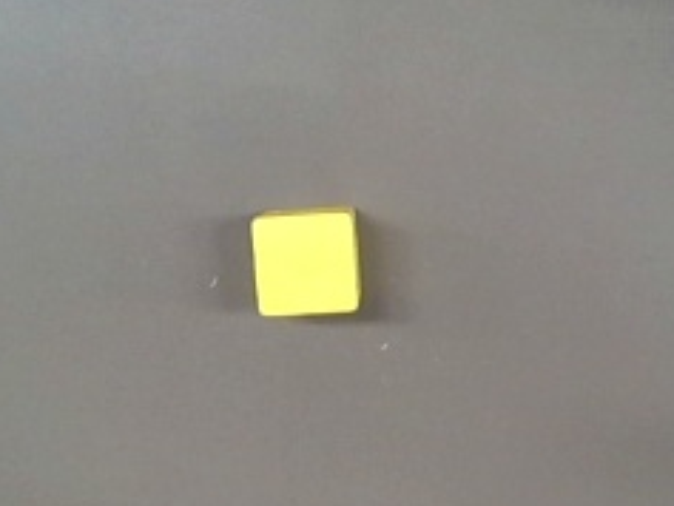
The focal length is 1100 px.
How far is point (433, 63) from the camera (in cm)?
57.3
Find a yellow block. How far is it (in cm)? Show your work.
Position in the image: (308, 260)
Opposite edges: (253, 266), (355, 259)
Apparent span = sqrt((355 - 253)**2 + (266 - 259)**2) = 102 px
Physical span ~ 5.0 cm
Depth = focal length * physical span / apparent span = 1100 * 5.0 / 102 = 53.9 cm
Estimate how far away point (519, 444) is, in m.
0.606
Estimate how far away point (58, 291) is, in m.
0.602
